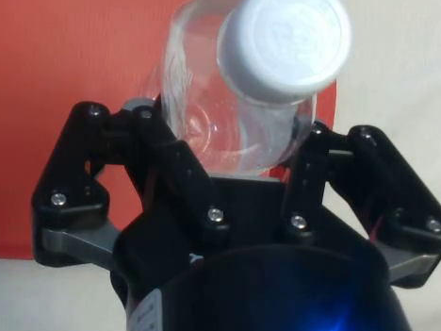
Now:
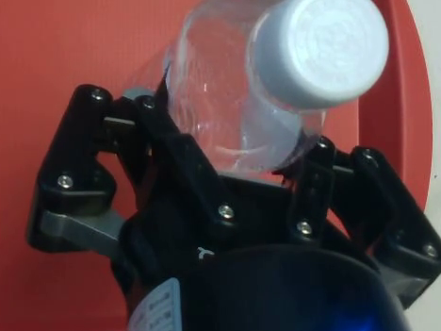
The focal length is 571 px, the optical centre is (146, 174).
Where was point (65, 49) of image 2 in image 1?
[47, 15]
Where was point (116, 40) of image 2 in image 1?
[92, 13]
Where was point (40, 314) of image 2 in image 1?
[3, 239]
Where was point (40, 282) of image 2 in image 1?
[6, 212]
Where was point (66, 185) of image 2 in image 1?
moved
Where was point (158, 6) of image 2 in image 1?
out of view
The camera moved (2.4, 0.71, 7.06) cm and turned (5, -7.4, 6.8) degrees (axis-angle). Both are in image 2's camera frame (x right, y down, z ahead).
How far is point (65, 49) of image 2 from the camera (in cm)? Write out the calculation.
In image 1: (47, 15)
Lens distortion: small
With the camera's turn undone = (47, 15) rotated by (-5, 7.4, -6.8) degrees = (108, 78)
Shift in x = 108 − 65 = 43 px
Pixels from centre = 108 − 146 = -38 px
Depth = (focal length × move right − pixels from centre × move ahead) ÷ shift = (571 × 2.4 − (-38) × 7.06) ÷ 43 = (1370.4 − (-268.28)) ÷ 43 = 1638.68 ÷ 43 = 38.1 cm
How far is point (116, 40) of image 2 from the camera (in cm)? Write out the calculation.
In image 1: (92, 13)
Lens distortion: small
With the camera's turn undone = (92, 13) rotated by (-5, 7.4, -6.8) degrees = (151, 69)
Shift in x = 151 − 116 = 35 px
Pixels from centre = 151 − 146 = 5 px
Depth = (focal length × move right − pixels from centre × move ahead) ÷ shift = (571 × 2.4 − 5 × 7.06) ÷ 35 = (1370.4 − 35.3) ÷ 35 = 1335.1 ÷ 35 = 38.1 cm
